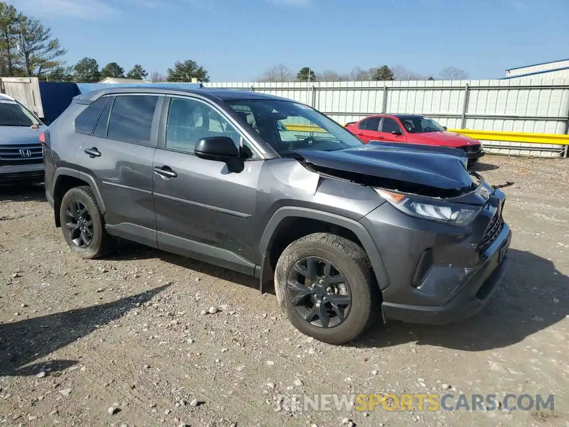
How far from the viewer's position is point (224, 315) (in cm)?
367

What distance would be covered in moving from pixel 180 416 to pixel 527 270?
3.96m

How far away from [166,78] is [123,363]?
206ft

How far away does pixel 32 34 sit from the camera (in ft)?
160

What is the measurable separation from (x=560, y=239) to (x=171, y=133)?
5.17 meters

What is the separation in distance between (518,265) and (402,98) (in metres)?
14.8

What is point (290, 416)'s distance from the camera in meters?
2.48

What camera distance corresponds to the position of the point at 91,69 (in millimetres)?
68812

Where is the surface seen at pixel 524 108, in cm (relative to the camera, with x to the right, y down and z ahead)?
(902, -395, 1614)

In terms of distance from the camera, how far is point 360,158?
3232 mm

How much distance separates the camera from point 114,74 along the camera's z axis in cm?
6844

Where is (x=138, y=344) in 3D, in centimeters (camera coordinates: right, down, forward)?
(-109, 98, 319)

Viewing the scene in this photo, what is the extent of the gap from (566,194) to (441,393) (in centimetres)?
842

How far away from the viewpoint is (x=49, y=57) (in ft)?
166

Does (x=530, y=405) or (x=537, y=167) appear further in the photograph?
(x=537, y=167)

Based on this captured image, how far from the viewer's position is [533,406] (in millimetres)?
2574

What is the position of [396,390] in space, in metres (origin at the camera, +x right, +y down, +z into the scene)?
(0.71, 1.12, 2.72)

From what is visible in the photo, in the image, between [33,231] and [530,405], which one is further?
[33,231]

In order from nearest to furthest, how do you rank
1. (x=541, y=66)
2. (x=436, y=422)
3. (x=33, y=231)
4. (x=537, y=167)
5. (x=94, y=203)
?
(x=436, y=422), (x=94, y=203), (x=33, y=231), (x=537, y=167), (x=541, y=66)

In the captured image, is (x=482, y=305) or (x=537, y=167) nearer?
(x=482, y=305)

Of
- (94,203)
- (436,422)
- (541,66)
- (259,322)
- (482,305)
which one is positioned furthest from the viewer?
(541,66)

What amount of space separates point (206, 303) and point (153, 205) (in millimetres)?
1030

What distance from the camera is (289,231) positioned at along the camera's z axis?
3.42 meters
